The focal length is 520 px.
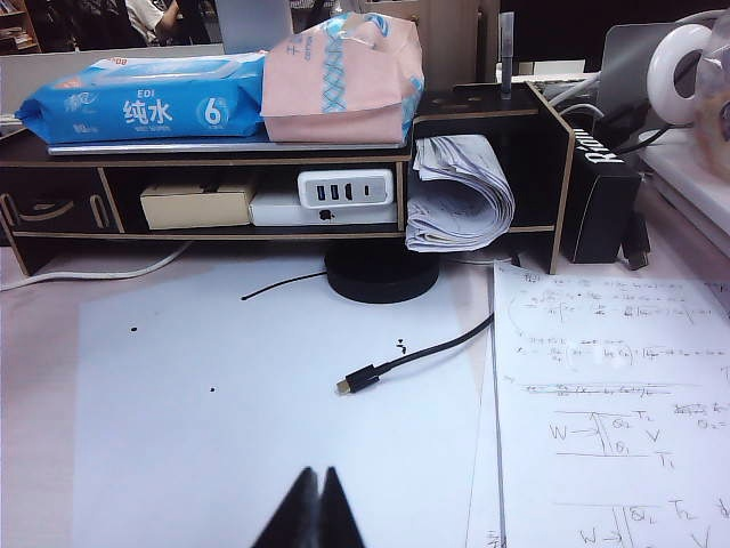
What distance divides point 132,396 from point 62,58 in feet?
1.521

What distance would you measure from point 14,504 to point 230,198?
0.844 feet

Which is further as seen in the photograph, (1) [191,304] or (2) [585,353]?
(1) [191,304]

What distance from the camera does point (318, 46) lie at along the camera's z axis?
0.397 m

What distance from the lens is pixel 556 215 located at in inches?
16.22

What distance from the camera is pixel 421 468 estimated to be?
0.902 ft

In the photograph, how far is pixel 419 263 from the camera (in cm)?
42.8

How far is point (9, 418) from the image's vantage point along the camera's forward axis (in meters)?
0.323

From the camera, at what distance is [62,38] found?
125.52 inches

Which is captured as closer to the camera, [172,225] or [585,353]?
[585,353]

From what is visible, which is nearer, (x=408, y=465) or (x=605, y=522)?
(x=605, y=522)

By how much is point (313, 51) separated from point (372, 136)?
0.260ft

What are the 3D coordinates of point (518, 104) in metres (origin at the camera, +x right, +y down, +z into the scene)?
(0.137, -0.157, 0.487)

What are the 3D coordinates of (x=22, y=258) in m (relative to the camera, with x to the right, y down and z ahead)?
(-0.316, -0.012, 0.470)

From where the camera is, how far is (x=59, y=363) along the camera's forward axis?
1.207 ft

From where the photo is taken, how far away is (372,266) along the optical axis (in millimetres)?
428

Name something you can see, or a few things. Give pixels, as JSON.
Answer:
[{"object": "black cable", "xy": [422, 348]}]

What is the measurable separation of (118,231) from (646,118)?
21.63 inches
